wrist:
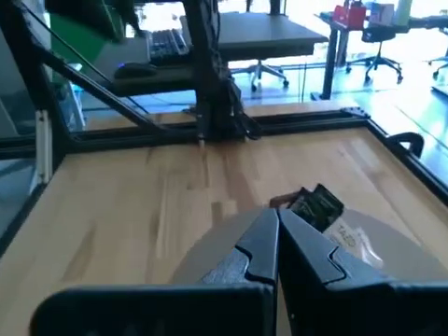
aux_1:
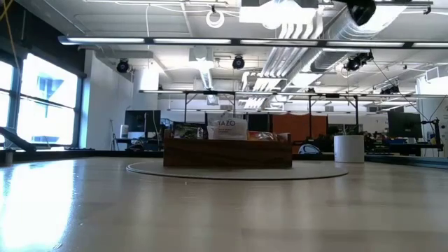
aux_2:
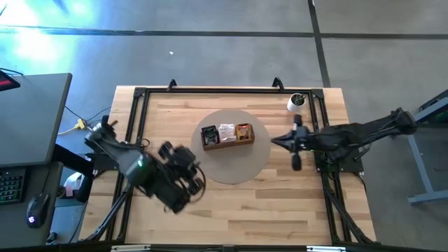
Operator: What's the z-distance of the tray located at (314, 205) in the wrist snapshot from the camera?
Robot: 16.5 inches
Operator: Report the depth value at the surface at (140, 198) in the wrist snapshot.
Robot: 22.5 inches
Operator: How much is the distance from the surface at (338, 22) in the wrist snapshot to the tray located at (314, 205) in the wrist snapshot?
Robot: 89.2 inches
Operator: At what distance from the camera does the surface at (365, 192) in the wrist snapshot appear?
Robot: 21.3 inches
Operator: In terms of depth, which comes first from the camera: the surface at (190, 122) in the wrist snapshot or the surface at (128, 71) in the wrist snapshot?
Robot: the surface at (190, 122) in the wrist snapshot
